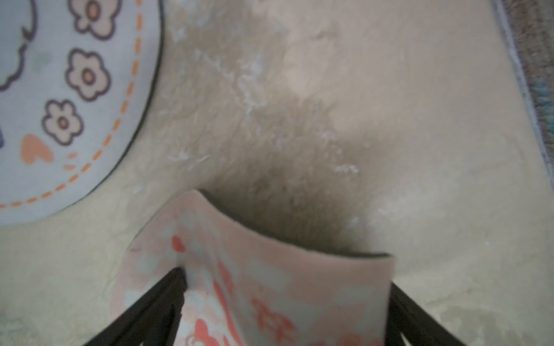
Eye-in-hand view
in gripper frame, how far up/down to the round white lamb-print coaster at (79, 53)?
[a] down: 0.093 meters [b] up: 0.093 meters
b
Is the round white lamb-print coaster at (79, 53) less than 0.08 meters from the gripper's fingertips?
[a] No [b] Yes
a
